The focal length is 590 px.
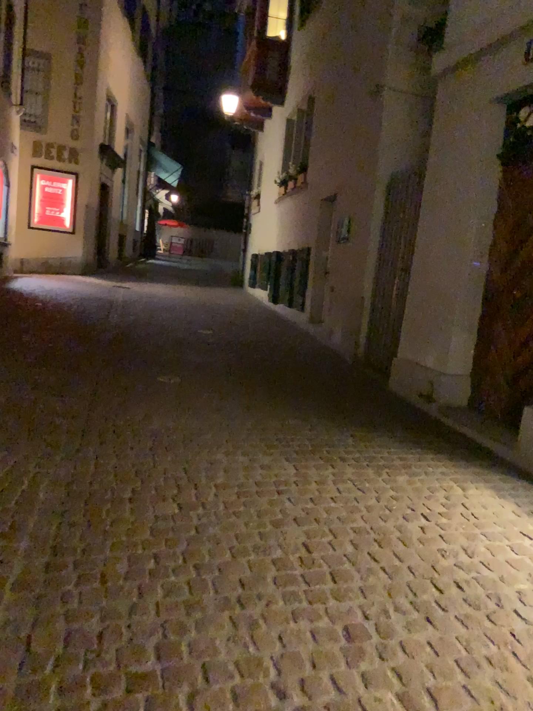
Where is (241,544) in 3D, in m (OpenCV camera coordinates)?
(-0.10, 0.83, 2.50)

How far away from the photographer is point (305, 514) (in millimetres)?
2811

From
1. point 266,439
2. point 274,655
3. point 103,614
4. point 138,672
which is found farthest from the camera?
point 266,439

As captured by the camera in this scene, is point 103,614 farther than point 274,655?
Yes

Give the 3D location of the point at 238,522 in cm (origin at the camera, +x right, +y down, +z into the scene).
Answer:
(-12, 80, 269)

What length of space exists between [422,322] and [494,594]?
293 cm

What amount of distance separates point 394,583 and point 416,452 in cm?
158

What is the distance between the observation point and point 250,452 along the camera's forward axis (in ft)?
11.7

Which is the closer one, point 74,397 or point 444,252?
point 74,397

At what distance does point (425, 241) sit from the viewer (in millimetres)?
4988

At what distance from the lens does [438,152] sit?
492cm

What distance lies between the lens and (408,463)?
3566mm

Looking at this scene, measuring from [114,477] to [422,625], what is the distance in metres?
1.71

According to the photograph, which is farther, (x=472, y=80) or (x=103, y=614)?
(x=472, y=80)

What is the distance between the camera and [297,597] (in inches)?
85.0

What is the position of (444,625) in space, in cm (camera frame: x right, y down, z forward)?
(62, 96, 205)

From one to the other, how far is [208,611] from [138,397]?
265cm

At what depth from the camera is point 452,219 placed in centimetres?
475

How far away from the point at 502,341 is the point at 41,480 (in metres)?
3.27

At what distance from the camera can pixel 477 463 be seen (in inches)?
143

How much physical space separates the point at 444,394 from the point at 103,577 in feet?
10.5

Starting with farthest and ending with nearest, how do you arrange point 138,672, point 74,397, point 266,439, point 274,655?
point 74,397, point 266,439, point 274,655, point 138,672

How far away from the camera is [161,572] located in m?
2.26
